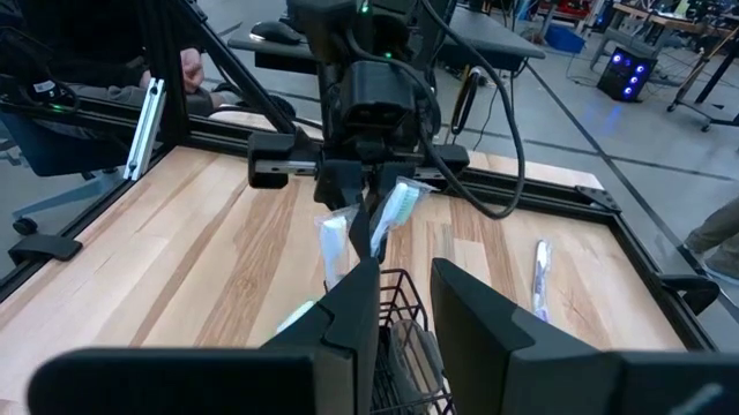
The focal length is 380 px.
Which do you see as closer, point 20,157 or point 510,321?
point 510,321

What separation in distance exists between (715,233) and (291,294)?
2516 mm

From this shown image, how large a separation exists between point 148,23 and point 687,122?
537.7cm

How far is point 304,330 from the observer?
0.064m

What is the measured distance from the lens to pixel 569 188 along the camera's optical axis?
66.0cm

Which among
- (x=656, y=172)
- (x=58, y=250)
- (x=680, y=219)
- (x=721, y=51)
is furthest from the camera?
(x=721, y=51)

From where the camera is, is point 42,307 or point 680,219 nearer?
point 42,307

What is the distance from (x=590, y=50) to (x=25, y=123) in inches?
256.70

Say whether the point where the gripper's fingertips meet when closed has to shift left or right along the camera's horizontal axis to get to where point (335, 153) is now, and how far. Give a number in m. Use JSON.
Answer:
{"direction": "left", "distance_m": 0.036}

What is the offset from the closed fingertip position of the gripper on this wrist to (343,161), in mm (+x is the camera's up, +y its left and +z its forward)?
(54, 30, 171)

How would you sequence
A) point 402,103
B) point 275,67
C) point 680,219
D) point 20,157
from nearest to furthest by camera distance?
point 402,103 < point 275,67 < point 20,157 < point 680,219

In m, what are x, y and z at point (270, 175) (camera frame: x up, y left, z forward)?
(0.028, 0.080, 0.306)

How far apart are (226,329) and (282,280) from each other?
8.1 centimetres

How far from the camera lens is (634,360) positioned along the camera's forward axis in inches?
1.39

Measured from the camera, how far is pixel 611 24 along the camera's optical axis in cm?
515.4

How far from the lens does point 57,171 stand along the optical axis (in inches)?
43.67

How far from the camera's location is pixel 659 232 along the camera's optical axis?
2.297m

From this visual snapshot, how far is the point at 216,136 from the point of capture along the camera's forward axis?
62.8 centimetres

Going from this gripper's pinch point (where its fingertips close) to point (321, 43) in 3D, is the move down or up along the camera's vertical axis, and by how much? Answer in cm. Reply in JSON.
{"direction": "up", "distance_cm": 14.4}

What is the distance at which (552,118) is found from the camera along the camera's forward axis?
3618 millimetres

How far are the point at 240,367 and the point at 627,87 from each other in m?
5.555

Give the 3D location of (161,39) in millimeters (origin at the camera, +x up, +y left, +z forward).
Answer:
(236, 288, 515)

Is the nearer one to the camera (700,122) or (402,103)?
(402,103)

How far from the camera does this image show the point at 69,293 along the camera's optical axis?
1.215 ft

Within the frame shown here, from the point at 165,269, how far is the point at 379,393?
26.7cm

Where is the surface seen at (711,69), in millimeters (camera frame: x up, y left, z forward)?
(1838, -4474, 4867)

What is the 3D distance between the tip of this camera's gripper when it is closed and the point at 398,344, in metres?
0.250
